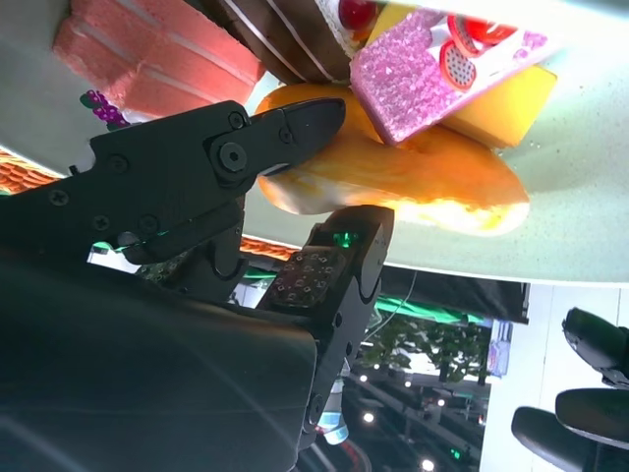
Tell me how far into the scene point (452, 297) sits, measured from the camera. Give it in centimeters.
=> ~93.7 cm.
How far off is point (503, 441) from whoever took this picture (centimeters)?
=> ~214.2 cm.
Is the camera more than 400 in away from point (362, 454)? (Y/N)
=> N.
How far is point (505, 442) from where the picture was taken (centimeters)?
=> ~212.7 cm.
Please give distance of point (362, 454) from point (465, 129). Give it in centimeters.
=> ~527.4 cm.
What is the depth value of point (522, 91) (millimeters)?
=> ~123 mm.
